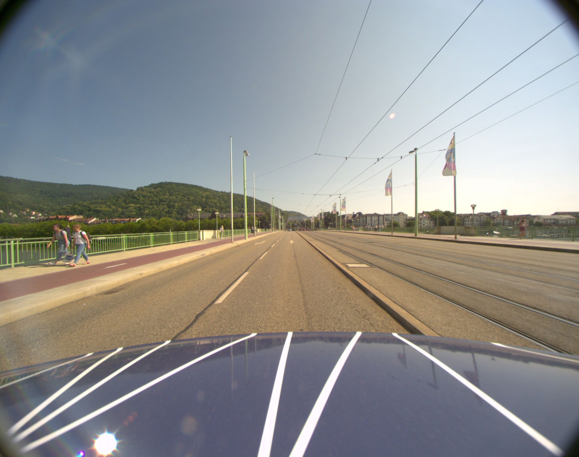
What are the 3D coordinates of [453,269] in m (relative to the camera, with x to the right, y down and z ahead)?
(5.79, 1.36, 7.25)

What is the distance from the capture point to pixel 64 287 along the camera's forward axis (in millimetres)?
5437

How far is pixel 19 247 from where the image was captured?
758 cm

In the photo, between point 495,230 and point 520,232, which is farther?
point 495,230

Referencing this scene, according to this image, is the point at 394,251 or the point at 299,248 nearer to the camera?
the point at 394,251

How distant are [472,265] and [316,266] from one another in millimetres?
5854

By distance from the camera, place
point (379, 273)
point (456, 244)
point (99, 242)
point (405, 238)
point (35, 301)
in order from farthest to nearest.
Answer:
point (405, 238) > point (456, 244) > point (99, 242) > point (379, 273) > point (35, 301)

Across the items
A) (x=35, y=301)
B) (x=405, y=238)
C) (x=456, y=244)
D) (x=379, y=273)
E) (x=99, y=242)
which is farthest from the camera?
(x=405, y=238)

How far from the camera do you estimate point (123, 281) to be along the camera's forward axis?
6.07m

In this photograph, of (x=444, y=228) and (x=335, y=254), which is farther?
(x=444, y=228)

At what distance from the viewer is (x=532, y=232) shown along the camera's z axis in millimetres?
16920

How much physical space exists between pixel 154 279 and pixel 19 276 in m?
4.43

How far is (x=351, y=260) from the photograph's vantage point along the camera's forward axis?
360 inches

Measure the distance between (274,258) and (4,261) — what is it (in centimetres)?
992

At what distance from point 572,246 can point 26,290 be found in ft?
82.6

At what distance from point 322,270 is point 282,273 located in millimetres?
1502

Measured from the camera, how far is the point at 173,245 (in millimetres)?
17001

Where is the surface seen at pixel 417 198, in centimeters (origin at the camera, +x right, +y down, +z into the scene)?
(1538, -397, 2472)

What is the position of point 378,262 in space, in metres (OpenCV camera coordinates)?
(3.73, 1.33, 8.62)

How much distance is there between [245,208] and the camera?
24826 mm

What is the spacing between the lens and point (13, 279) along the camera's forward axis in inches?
253

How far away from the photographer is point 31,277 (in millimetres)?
6696

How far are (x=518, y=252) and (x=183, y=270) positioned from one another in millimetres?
18301
